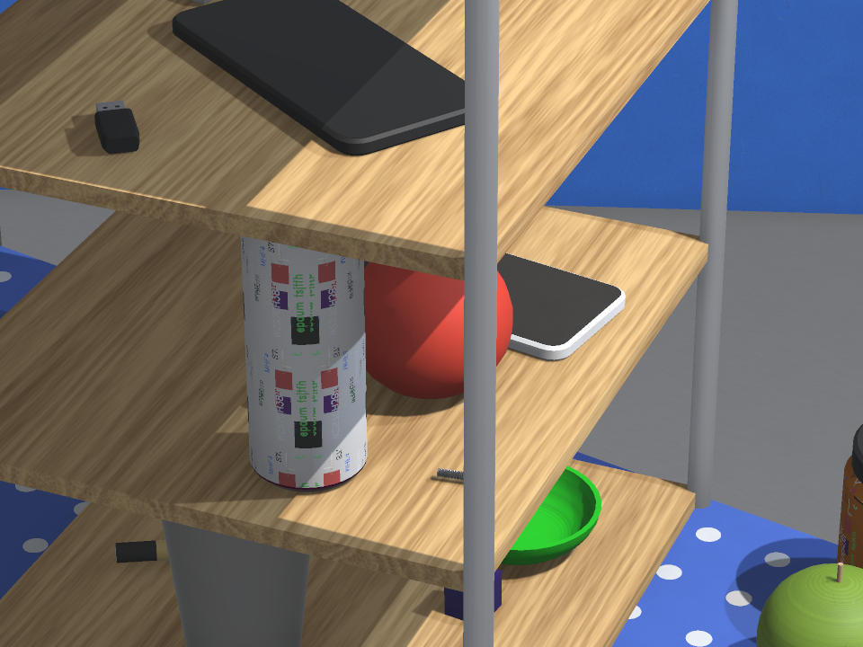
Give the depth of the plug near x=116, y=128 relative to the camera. 126 cm
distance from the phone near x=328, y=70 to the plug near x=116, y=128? 11 cm
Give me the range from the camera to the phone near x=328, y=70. 131 cm
